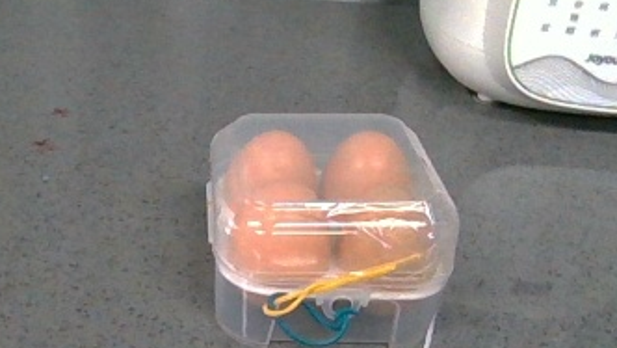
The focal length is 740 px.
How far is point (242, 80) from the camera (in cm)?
55.6
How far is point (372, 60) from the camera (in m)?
0.61
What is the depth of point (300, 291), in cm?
29.4
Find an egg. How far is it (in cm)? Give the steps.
Position in the image: (365, 164)
Opposite edges: (323, 172), (406, 157)
Apparent size = sqrt((406 - 323)**2 + (172 - 157)**2) = 84 px
Actual size ~ 3.9 cm
Depth = focal length * actual size / apparent size = 740 * 3.9 / 84 = 34.4 cm
